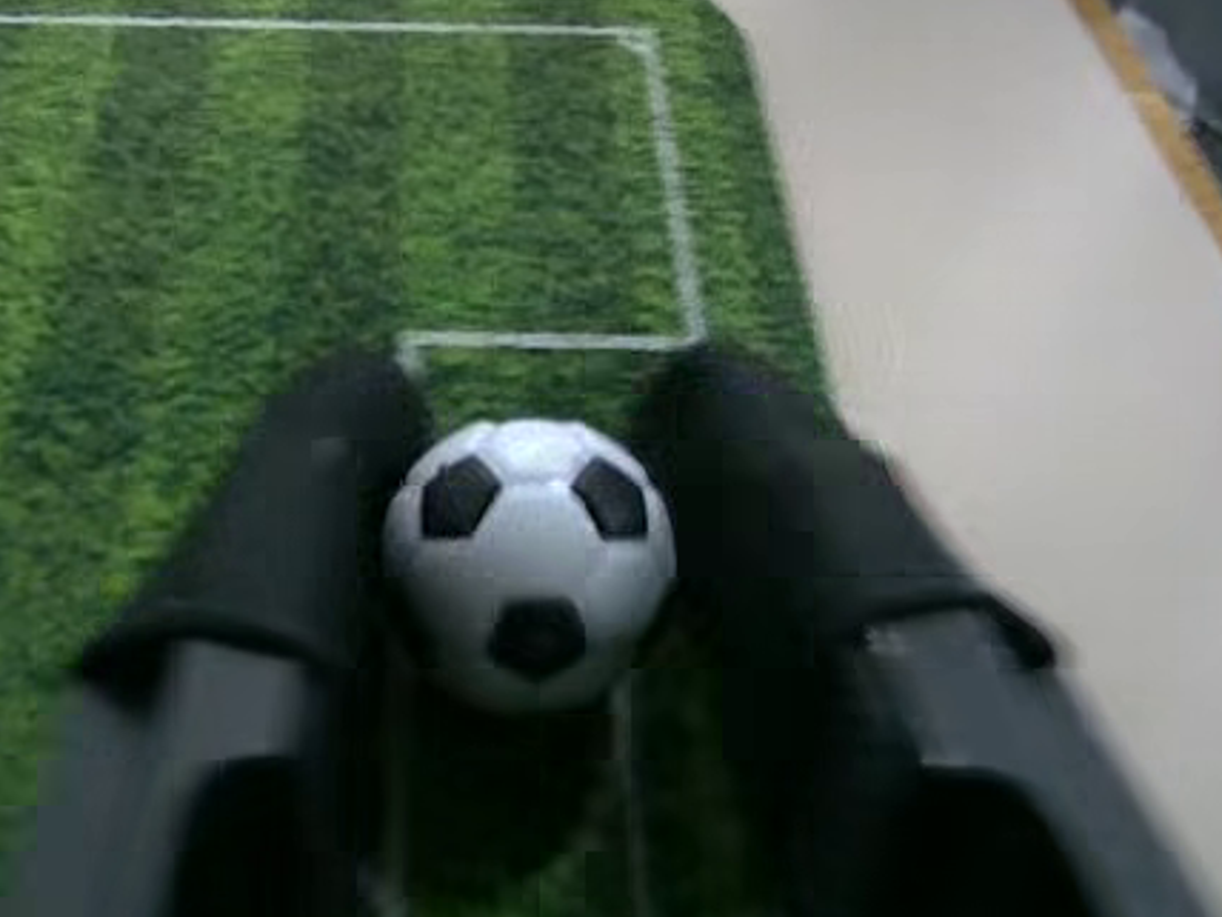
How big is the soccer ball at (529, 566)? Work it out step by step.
Physical size ≈ 2.1 cm
Endpoints: (518, 420), (540, 708)
Apparent size = sqrt((540 - 518)^2 + (708 - 420)^2) = 289 px
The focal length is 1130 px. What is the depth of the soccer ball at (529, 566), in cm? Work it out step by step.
Depth = focal length * physical size / apparent size = 1130 * 2.1 / 289 = 8.2 cm
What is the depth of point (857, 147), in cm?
13.8
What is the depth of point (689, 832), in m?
0.087
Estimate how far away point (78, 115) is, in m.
0.130
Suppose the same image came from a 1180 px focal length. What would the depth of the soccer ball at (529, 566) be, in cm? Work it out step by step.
Depth = focal length * physical size / apparent size = 1180 * 2.1 / 289 = 8.6 cm
